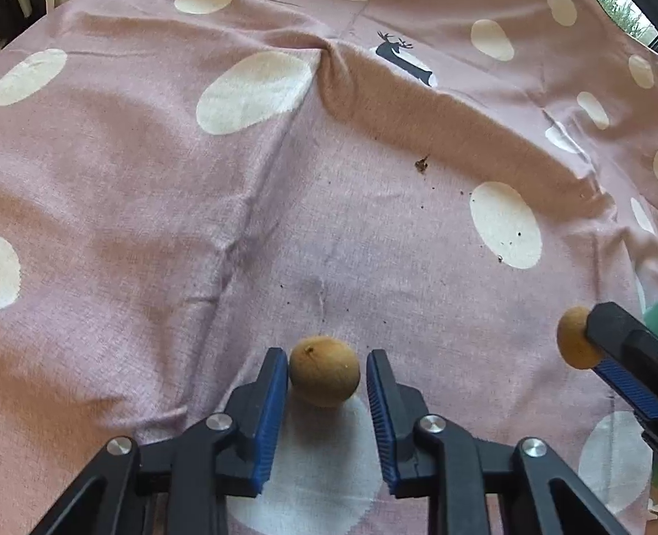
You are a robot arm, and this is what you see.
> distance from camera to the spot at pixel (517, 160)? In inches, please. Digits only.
8.4
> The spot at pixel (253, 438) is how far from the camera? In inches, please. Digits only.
2.8
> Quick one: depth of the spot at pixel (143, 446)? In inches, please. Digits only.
2.7
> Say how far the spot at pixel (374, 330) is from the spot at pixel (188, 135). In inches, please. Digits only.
5.2
